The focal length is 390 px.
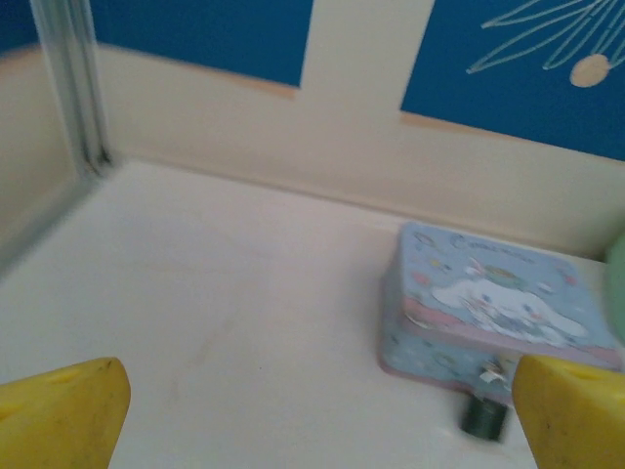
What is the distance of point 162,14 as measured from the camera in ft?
1.401

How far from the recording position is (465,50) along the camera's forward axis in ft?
1.362

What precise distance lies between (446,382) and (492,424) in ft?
0.145

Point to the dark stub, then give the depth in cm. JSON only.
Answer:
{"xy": [483, 417], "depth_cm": 29.1}

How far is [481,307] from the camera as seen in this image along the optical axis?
1.005ft

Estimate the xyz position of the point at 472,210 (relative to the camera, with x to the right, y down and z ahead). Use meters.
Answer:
(0.222, -0.033, 0.535)

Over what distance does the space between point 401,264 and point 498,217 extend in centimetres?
28.4

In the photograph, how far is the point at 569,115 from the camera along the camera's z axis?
17.51 inches

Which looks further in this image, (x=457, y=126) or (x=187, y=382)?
(x=457, y=126)

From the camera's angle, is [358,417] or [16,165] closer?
[358,417]

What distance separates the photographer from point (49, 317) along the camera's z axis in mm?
315

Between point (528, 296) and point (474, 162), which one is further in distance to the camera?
point (474, 162)

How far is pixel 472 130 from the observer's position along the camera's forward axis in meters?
0.468

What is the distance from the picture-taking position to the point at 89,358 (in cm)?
29.3

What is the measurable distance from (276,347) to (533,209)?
16.08 inches

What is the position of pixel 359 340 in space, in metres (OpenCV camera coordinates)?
(0.043, 0.097, 0.351)

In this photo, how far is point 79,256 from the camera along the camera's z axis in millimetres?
370

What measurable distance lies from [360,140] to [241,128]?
0.509 feet
